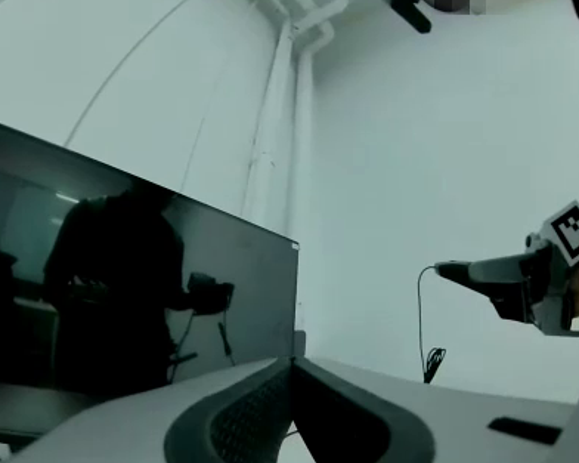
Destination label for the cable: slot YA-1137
Input: Give the 3D distance separating the spot at <299, 102> and the spot at <442, 283>. [centimeters]
Output: 106.6 centimeters
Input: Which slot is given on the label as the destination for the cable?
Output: Slot YA-1137
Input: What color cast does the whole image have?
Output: A cool, greenish-blue tint
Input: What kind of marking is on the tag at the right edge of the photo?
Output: A black-and-white square marker pattern
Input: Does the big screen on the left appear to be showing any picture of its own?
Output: No, it looks switched off and only shows reflections.
Input: Could you check if the large dark monitor at pixel <102, 296> is closer to the camera than 40 centimeters? Yes or no?
Output: Yes.
